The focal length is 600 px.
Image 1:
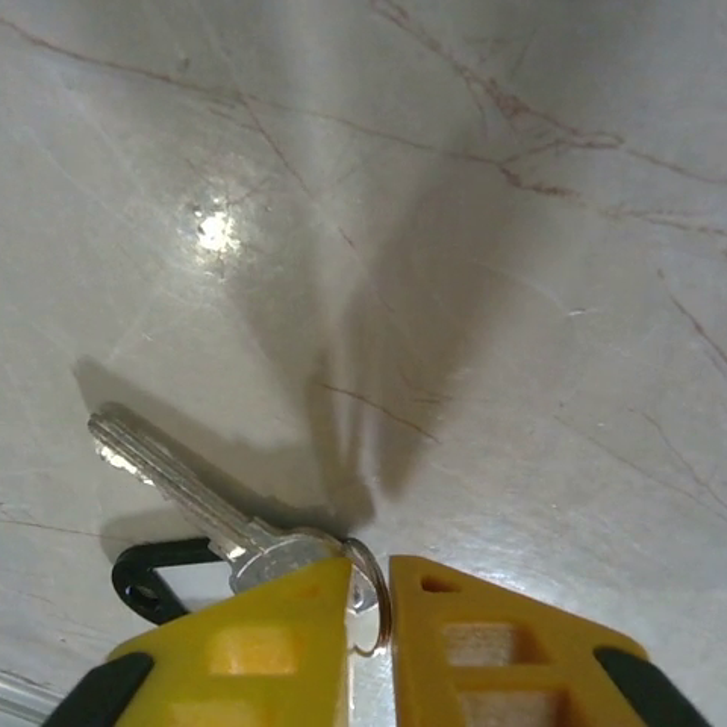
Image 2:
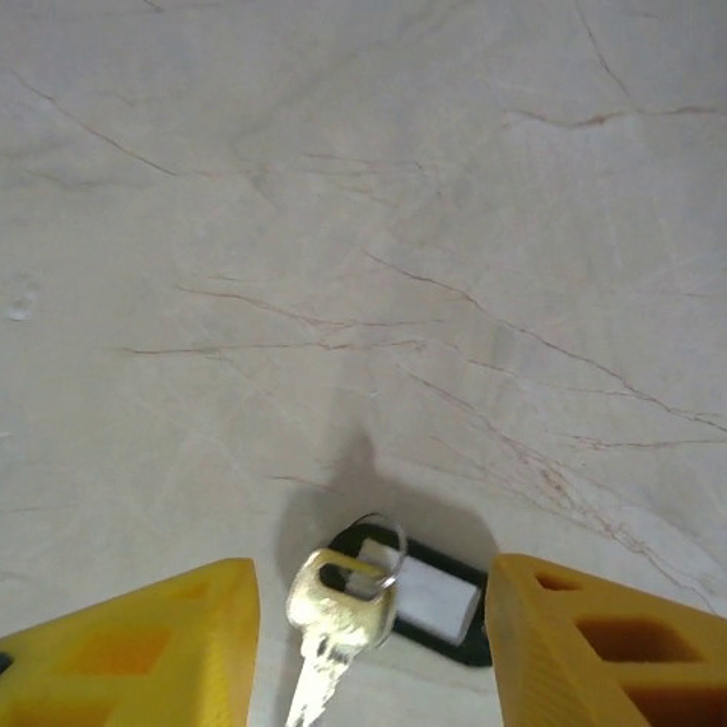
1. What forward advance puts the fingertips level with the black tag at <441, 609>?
3.2 centimetres
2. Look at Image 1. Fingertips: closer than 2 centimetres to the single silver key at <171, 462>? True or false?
False
